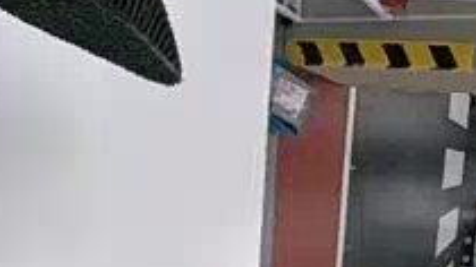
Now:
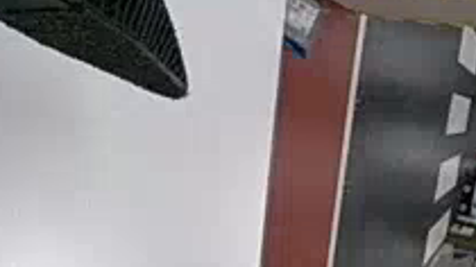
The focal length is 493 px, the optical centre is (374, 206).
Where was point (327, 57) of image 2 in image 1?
[320, 131]
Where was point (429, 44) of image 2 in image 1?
[419, 103]
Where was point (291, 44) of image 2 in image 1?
[283, 124]
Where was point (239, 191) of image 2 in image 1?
out of view
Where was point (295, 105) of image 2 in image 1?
[291, 178]
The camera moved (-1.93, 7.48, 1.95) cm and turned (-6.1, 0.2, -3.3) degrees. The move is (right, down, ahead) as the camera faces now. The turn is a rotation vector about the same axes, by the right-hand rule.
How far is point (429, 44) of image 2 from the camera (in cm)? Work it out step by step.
Same point in image 1: (419, 103)
Lens distortion: small
Corrected for the turn = (419, 103) rotated by (6.1, -0.2, 3.3) degrees = (426, 50)
Disparity in y = 50 - 44 = 6 px, too small to triangulate
Estimated depth ≈ 466.9 cm
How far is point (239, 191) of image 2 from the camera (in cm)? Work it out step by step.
Same point in image 1: out of view, so can't triangulate
Estimated depth ≈ 44.0 cm
